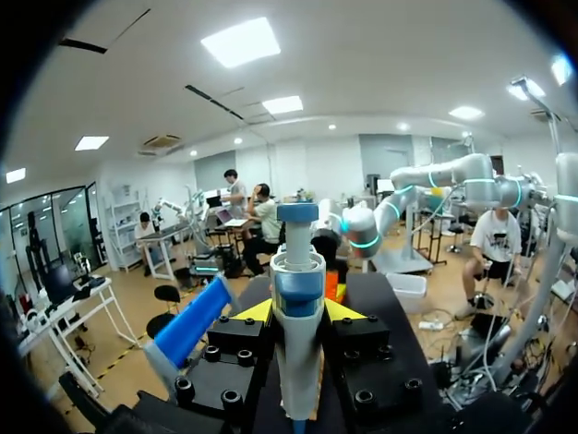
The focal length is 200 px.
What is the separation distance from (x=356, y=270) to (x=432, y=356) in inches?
66.97

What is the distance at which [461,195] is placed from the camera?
3481 mm

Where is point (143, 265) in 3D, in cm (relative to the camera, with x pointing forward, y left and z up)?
(344.7, 330.7, -103.9)

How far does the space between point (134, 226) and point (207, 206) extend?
221.3 centimetres

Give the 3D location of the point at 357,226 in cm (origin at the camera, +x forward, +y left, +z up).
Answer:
(57.8, -21.1, -2.9)

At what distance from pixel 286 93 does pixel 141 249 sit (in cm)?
380.4

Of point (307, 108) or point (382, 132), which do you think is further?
point (382, 132)

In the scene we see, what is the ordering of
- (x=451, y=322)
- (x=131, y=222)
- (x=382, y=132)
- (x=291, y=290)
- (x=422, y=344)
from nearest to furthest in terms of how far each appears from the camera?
1. (x=291, y=290)
2. (x=422, y=344)
3. (x=451, y=322)
4. (x=131, y=222)
5. (x=382, y=132)

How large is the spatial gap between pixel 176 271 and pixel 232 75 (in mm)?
2708

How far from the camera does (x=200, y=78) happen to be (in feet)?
5.410

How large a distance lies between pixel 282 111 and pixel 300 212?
11.988 feet

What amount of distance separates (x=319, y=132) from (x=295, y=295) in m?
5.345

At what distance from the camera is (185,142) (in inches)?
157.95

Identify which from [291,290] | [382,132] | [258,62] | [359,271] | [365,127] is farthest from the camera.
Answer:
[382,132]

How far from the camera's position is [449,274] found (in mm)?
1860

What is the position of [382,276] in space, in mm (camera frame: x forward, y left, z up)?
(852, -458, -289)

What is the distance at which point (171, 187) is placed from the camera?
507.9 cm

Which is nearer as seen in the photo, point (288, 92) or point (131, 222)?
point (288, 92)

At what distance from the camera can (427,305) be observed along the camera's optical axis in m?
1.456

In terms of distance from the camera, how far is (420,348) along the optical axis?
376mm

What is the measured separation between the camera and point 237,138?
4.511 meters

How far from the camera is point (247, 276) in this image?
2716 mm
